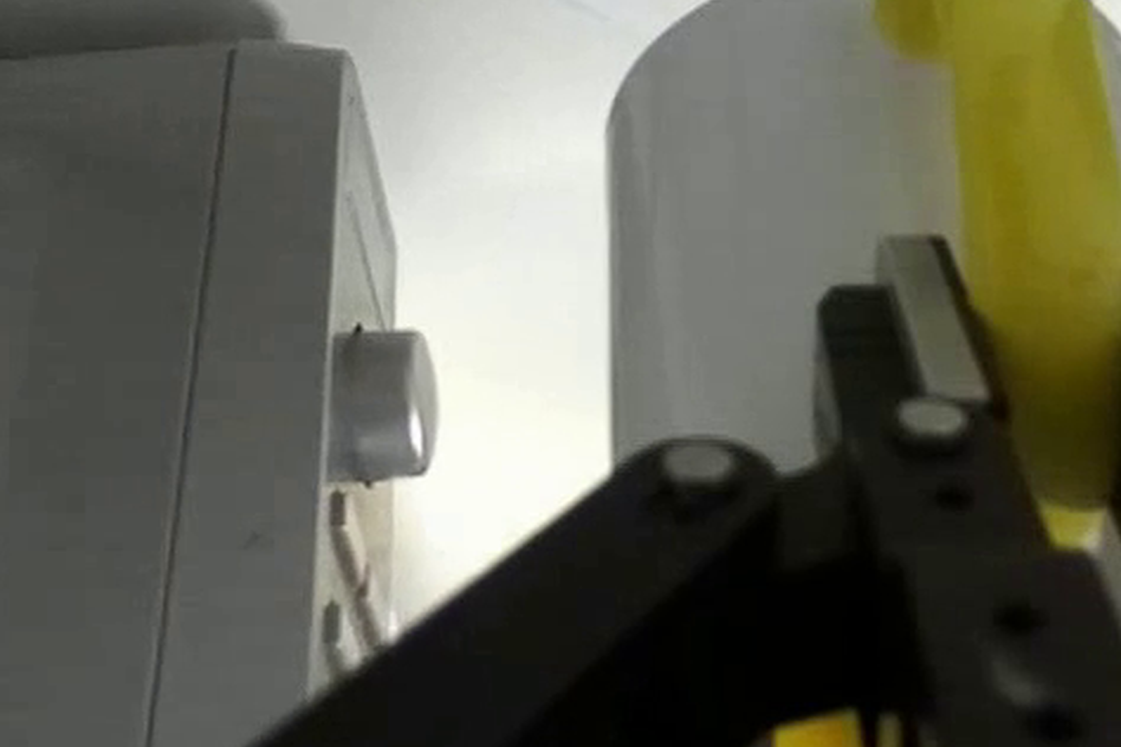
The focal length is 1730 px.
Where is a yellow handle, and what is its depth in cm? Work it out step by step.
Location: (985, 8)
Endpoints: (960, 222), (1120, 170)
Apparent size = sqrt((1120 - 960)**2 + (222 - 170)**2) = 168 px
Actual size ~ 1.5 cm
Depth = focal length * actual size / apparent size = 1730 * 1.5 / 168 = 15.4 cm
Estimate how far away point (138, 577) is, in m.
0.276
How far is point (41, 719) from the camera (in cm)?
26.0
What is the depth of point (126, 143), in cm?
34.1
